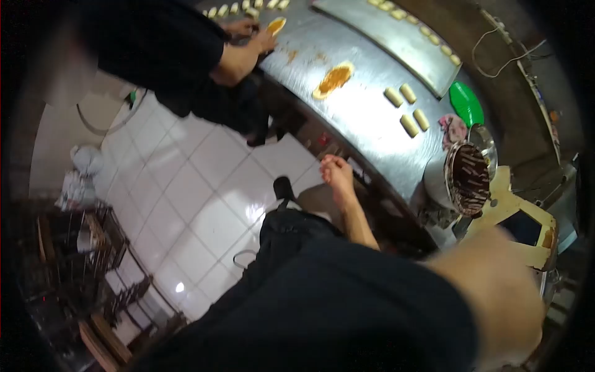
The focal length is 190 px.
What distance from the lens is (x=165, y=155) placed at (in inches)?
53.57

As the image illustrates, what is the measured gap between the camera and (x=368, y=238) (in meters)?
0.40

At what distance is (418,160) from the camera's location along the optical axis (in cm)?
56.9

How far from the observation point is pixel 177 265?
4.594 feet

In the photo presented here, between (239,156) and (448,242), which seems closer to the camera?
(448,242)

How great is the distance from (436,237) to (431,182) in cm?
22.6

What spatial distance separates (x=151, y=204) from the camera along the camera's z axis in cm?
139.8

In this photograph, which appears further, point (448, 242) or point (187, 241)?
point (187, 241)

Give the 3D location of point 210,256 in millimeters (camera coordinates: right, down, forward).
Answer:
(-704, 474, 1358)

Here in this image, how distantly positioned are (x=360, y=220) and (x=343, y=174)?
117mm

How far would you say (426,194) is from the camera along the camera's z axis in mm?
550

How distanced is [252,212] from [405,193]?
1.10 meters

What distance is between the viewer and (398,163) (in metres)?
0.57

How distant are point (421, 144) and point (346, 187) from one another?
0.39 m

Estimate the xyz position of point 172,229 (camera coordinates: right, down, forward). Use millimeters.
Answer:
(-1130, 286, 1430)

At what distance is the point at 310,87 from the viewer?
56.7cm

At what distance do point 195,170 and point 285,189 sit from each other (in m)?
0.78

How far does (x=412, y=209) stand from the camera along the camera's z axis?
0.57 metres

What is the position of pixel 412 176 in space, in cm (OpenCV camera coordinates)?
(39.5, -7.2, 57.1)

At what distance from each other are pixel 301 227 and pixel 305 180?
0.91 m
